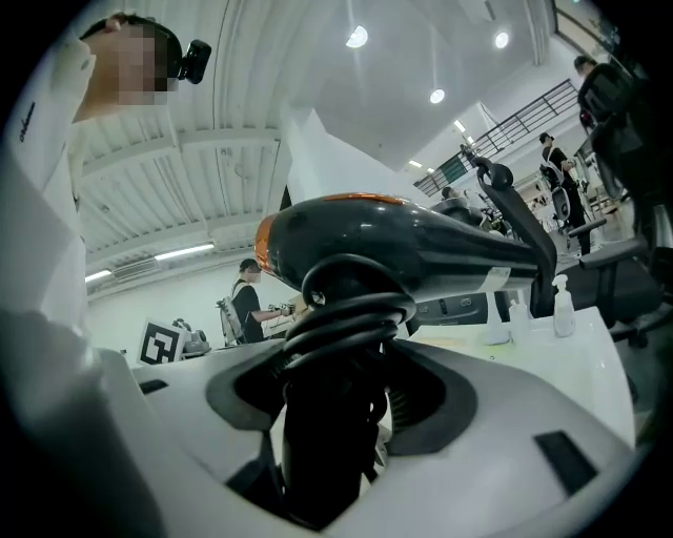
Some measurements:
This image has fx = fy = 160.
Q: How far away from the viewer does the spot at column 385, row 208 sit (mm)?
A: About 95 millimetres
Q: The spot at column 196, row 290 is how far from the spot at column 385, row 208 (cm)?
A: About 459.3 centimetres
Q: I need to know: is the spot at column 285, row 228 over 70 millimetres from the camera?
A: Yes
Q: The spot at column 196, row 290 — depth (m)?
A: About 3.035 metres
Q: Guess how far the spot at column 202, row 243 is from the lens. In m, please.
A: About 2.448 metres
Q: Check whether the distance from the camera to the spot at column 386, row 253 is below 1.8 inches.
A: No
